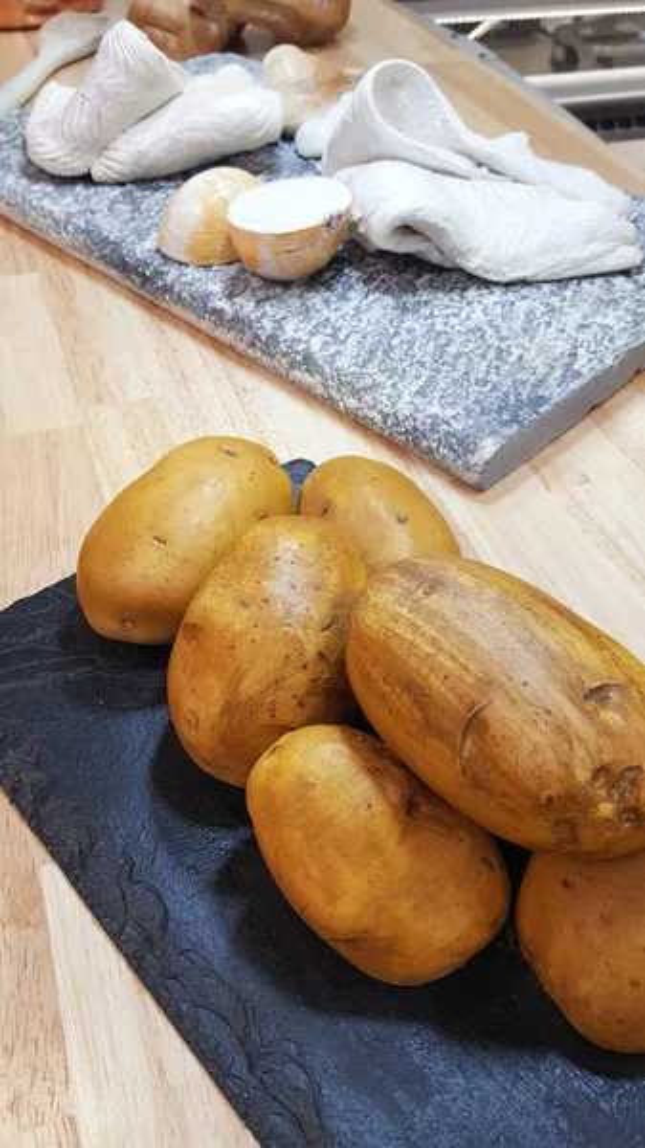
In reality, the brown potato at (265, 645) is 5.9 centimeters wide.
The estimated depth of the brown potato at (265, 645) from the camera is 50.8 centimeters.
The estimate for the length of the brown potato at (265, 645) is 8.5 centimeters.
